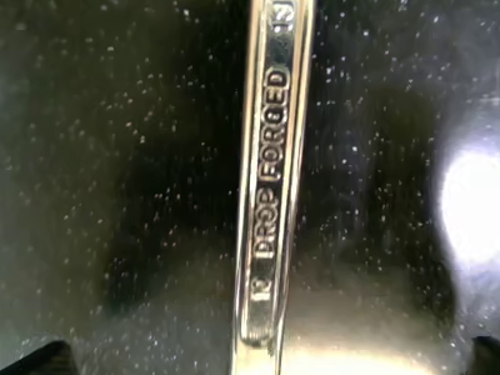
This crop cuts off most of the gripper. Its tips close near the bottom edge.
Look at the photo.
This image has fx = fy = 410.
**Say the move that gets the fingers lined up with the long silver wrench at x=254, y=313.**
Go 2 millimetres to the left and 9 millimetres up.

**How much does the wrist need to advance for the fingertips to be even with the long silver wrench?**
It's 9 millimetres.

